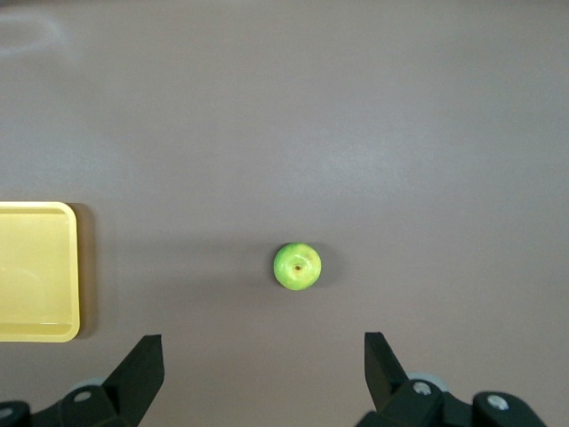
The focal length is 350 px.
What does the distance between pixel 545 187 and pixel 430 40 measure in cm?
33.0

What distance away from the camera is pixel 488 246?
0.616 meters

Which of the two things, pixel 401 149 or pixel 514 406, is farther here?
pixel 401 149

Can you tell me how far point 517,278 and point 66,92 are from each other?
0.902 metres

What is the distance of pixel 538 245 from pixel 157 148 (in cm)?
71.4

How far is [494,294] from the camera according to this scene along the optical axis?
62.1 cm

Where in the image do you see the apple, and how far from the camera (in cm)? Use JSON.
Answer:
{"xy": [297, 265], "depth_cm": 57.1}

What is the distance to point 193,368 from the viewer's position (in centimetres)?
65.6

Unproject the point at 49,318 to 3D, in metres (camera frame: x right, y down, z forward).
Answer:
(-0.459, 0.200, 0.660)

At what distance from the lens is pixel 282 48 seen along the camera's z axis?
615 mm

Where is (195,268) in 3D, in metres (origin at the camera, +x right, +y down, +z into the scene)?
(-0.172, 0.100, 0.646)

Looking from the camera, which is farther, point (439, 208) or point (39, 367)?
point (39, 367)

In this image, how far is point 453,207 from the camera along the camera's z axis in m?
0.616

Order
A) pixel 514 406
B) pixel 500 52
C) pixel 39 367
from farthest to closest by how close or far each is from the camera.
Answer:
pixel 39 367
pixel 500 52
pixel 514 406

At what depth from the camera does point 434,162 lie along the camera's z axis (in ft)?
2.011

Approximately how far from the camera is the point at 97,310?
2.162 feet

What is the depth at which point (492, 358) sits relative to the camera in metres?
0.627

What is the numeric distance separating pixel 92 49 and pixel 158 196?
0.299 meters
